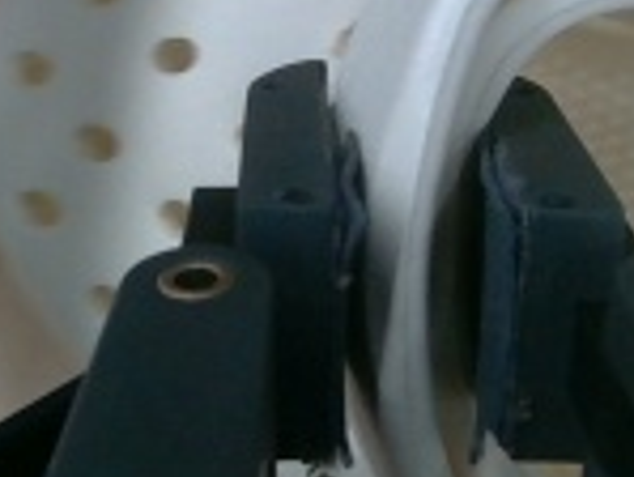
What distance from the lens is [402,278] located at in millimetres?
91

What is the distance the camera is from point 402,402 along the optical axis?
0.09 metres

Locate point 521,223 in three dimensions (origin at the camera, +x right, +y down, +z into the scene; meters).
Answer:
(0.018, -0.001, 0.081)

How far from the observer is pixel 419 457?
95 mm

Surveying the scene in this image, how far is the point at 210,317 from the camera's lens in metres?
0.07

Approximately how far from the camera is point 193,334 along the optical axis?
72 millimetres

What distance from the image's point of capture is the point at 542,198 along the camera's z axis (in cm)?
8.2

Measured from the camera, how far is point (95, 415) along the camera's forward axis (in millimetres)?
64

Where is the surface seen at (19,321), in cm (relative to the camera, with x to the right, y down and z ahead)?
(-7.4, 2.0, 23.2)

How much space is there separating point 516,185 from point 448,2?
22 mm

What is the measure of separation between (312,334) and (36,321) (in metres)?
0.16

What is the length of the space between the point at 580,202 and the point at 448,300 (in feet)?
0.07

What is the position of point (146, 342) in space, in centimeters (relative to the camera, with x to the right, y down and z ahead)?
(-1.3, 0.8, 7.1)

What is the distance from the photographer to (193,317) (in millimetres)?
73

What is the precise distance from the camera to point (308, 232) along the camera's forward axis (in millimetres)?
82
